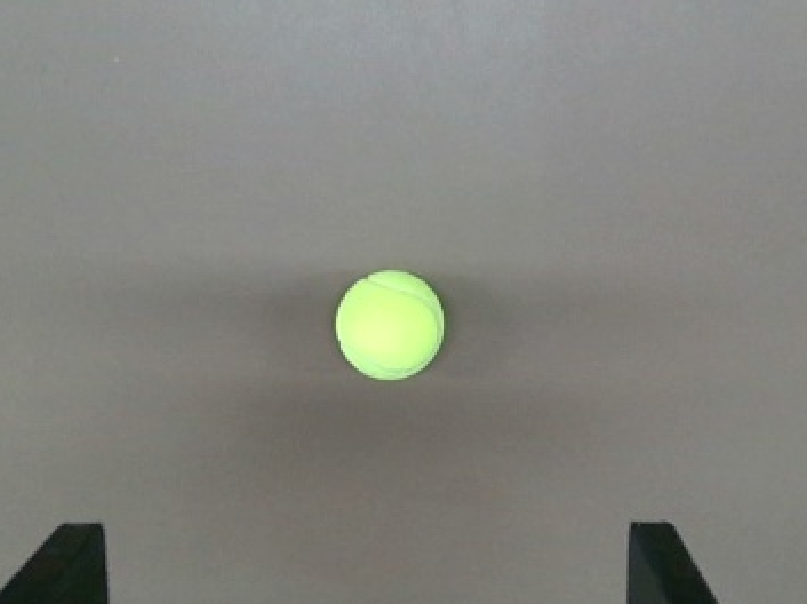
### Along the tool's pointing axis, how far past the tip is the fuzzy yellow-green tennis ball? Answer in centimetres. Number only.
33.1

